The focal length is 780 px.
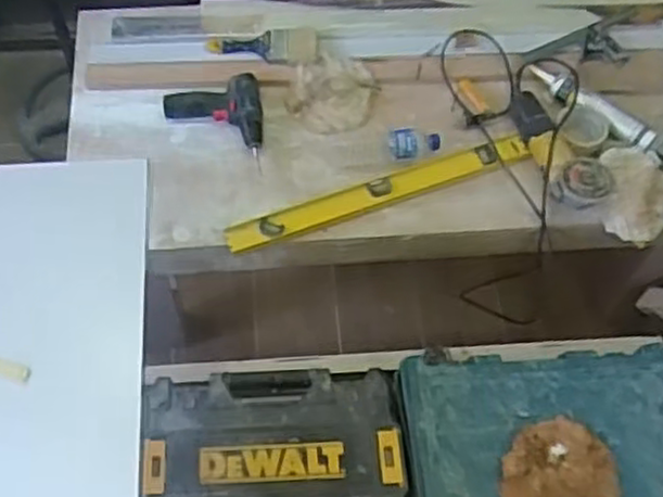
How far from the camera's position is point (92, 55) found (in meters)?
1.579

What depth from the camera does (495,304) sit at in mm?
1841

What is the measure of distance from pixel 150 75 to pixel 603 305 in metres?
1.123

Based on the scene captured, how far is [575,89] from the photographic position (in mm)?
1550

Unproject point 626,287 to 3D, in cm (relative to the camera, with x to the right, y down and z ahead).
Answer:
(65.9, 8.6, 177.5)

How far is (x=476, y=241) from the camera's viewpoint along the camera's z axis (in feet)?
4.802

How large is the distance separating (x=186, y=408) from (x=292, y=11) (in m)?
0.863

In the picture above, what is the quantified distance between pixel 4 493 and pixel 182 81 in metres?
0.915

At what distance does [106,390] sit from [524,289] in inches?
44.69

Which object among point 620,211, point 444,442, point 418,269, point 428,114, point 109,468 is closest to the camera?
point 109,468

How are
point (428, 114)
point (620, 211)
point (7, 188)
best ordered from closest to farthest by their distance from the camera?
1. point (7, 188)
2. point (620, 211)
3. point (428, 114)

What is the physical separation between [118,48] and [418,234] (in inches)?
28.65

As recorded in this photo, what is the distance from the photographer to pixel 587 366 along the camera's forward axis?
1364 mm

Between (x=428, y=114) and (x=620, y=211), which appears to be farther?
(x=428, y=114)

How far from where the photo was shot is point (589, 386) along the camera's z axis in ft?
4.380

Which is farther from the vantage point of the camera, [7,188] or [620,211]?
[620,211]

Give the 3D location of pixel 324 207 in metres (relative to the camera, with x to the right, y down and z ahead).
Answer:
(-0.012, -0.076, 1.442)

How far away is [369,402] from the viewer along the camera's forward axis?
1324 millimetres

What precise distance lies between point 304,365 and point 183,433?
0.245 meters

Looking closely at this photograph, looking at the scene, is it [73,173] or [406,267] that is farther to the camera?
[406,267]

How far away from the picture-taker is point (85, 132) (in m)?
1.497

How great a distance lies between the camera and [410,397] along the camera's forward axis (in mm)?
1316

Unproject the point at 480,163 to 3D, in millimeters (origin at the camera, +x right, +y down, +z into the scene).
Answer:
(278, -160, 1471)
